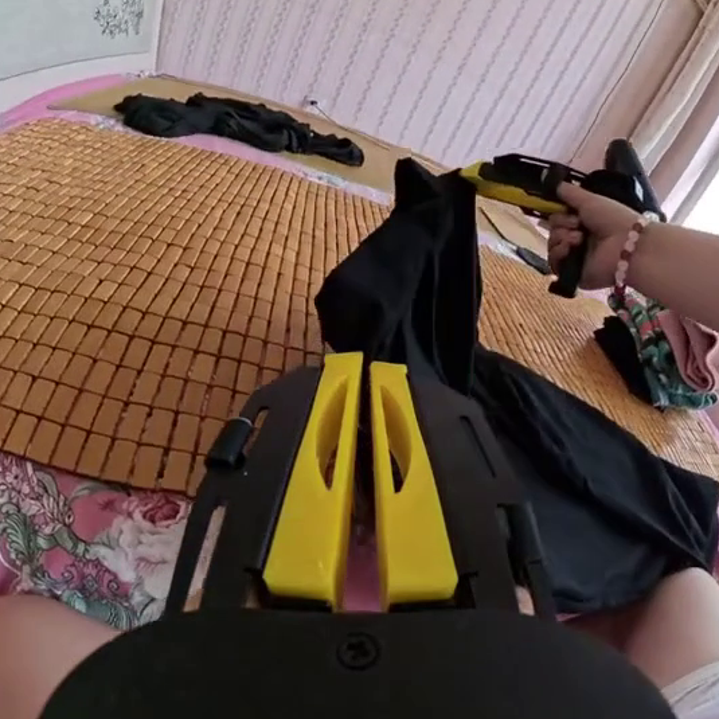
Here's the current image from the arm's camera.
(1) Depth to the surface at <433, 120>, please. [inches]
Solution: 77.2
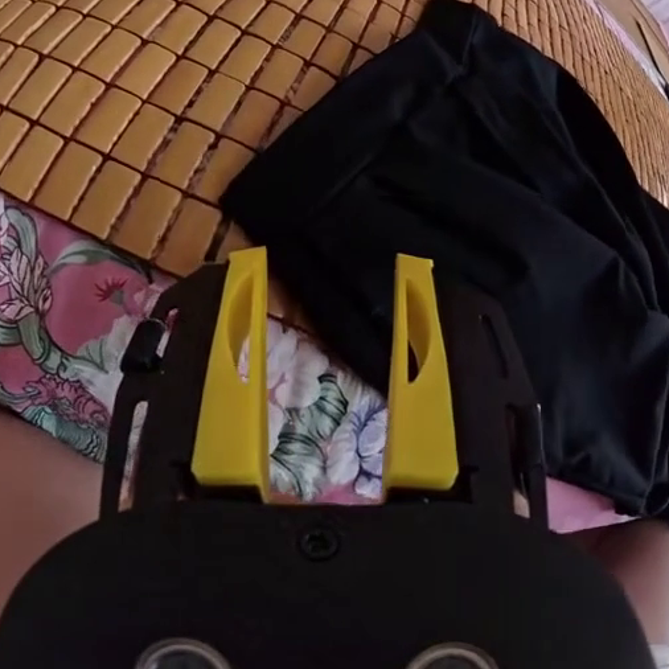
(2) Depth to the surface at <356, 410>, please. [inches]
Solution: 9.2
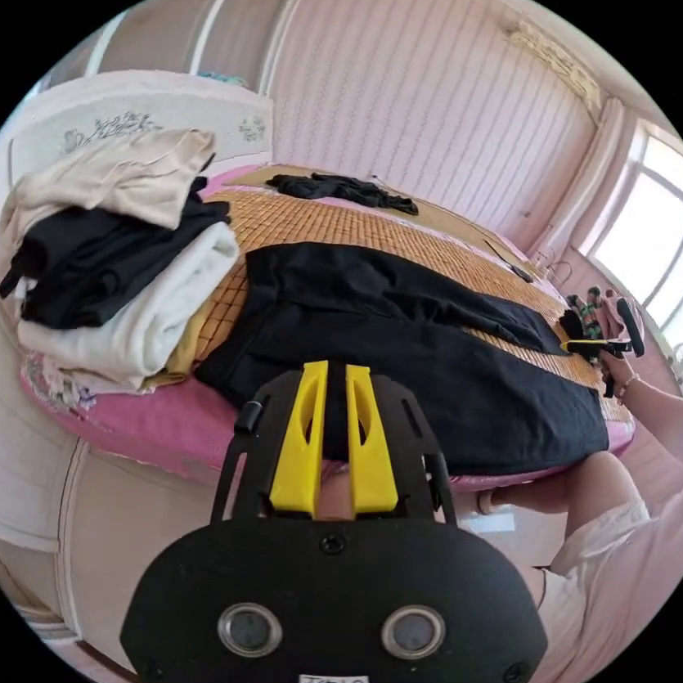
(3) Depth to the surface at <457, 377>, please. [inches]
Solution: 15.3
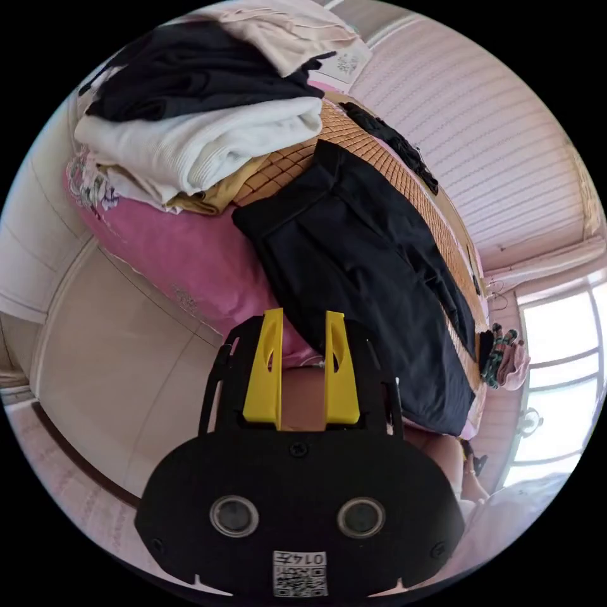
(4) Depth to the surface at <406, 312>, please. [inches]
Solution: 12.8
